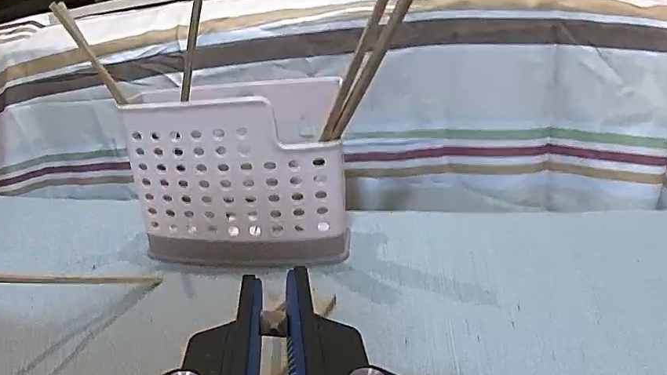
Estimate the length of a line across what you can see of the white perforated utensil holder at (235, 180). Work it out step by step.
Real size ≈ 18.1 cm
Opposite edges: (134, 182), (343, 168)
Size in pixels = √((343 − 134)² + (182 − 168)²) = 209 px
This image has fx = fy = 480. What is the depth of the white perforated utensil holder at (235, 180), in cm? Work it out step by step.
Depth = focal length × real size ÷ size in pixels = 480 × 18.1 ÷ 209 = 41.6 cm
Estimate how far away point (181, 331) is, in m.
0.326
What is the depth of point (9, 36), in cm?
73.9
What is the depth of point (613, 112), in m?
0.436
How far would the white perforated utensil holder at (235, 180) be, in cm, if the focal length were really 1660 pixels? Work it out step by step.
Depth = focal length × real size ÷ size in pixels = 1660 × 18.1 ÷ 209 = 143.8 cm
